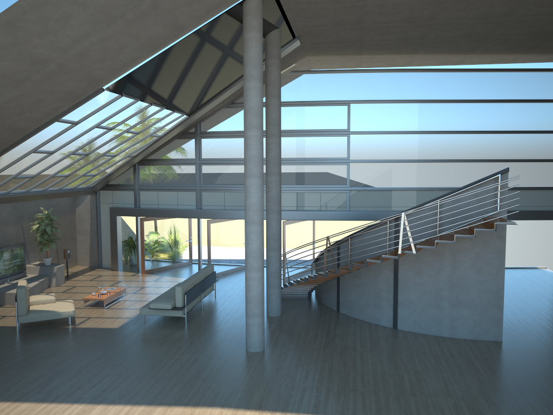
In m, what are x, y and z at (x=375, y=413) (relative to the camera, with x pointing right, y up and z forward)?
(1.47, -3.07, 7.13)

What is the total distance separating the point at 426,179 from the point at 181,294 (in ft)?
28.3

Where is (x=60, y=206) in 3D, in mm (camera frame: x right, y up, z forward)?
(-7663, 29, 17010)

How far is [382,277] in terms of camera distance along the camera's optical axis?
1100 centimetres

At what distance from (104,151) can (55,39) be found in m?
6.67

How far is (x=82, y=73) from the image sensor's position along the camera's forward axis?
28.1ft

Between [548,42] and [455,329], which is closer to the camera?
[455,329]

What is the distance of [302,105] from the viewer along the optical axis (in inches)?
601

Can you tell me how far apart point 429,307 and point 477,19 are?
6802mm

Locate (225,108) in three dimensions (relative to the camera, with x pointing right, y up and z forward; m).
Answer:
(-1.68, 3.24, 15.72)

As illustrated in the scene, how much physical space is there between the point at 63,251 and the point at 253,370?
11.3 metres

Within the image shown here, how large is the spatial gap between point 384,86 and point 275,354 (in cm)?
939

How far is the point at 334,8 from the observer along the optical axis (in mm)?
10502

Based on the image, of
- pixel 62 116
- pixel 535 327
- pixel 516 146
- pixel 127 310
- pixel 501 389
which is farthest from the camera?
pixel 516 146

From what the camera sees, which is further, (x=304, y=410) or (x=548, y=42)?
(x=548, y=42)

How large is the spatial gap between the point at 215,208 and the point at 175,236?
2.43 metres

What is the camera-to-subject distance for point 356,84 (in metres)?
15.1

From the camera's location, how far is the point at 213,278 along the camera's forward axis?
43.8ft

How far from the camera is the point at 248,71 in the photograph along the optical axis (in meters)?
9.10

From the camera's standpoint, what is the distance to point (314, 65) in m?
16.3

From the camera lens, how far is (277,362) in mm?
9007

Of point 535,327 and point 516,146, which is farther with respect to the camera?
point 516,146

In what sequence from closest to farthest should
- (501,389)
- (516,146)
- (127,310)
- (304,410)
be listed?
1. (304,410)
2. (501,389)
3. (127,310)
4. (516,146)
